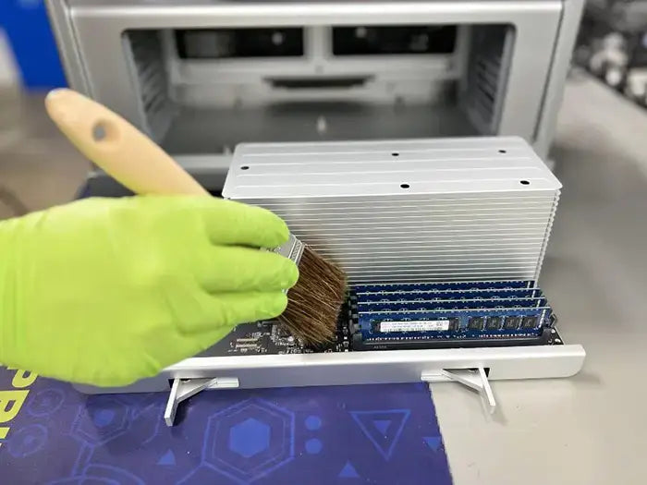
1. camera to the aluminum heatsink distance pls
about 0.584 metres
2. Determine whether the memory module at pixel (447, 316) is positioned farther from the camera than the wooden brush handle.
yes
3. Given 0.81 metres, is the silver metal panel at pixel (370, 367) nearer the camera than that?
yes
